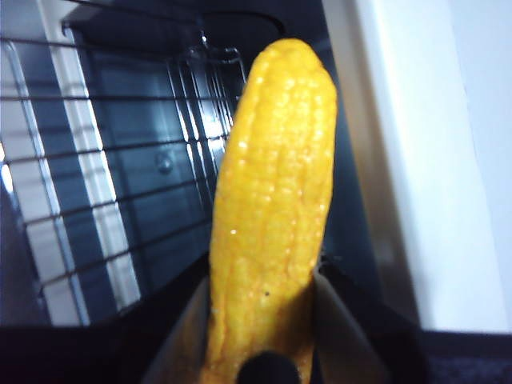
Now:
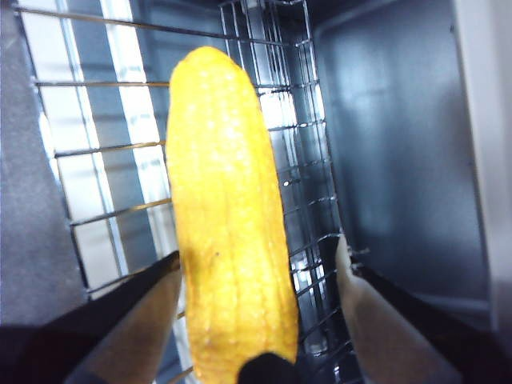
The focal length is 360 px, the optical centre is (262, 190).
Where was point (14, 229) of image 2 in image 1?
out of view
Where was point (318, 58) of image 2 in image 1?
hidden
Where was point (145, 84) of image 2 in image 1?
[98, 140]
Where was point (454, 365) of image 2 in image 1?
on the gripper
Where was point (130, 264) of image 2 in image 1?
[89, 308]
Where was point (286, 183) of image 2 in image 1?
hidden
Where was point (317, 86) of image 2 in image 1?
hidden
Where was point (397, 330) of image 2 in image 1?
on the gripper
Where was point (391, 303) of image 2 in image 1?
on the gripper
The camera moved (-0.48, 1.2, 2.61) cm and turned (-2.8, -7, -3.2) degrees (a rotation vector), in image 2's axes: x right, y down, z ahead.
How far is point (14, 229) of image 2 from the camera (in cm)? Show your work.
Match in image 1: out of view, so can't triangulate
Depth: about 16.8 cm
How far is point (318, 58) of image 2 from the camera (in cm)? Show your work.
Match in image 1: hidden, so can't triangulate
Depth: about 27.3 cm
